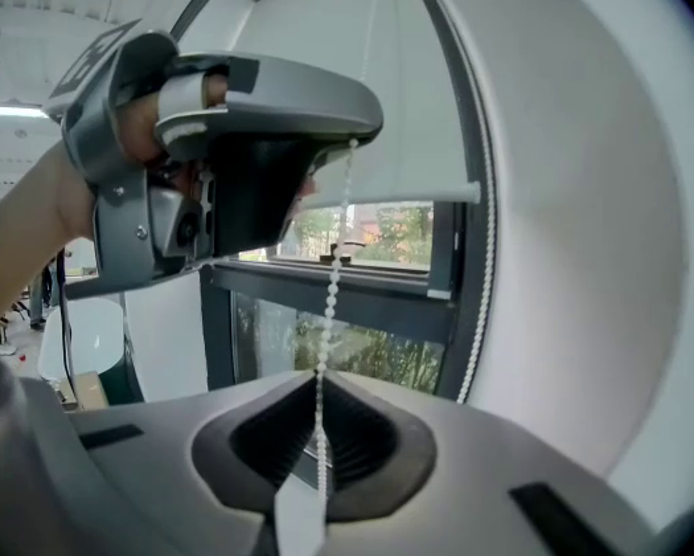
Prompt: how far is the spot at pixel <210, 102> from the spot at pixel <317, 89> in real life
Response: 0.057m.

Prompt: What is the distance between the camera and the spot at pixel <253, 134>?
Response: 0.090m.

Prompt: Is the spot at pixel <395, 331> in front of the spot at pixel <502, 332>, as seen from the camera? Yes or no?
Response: No.

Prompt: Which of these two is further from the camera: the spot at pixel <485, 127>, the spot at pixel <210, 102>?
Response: The spot at pixel <485, 127>.

